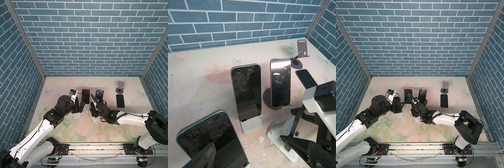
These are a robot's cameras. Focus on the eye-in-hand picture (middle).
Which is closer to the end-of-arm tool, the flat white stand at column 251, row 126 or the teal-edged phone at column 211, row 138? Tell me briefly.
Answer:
The teal-edged phone is the nearer one.
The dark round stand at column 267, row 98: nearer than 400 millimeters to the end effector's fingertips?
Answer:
yep
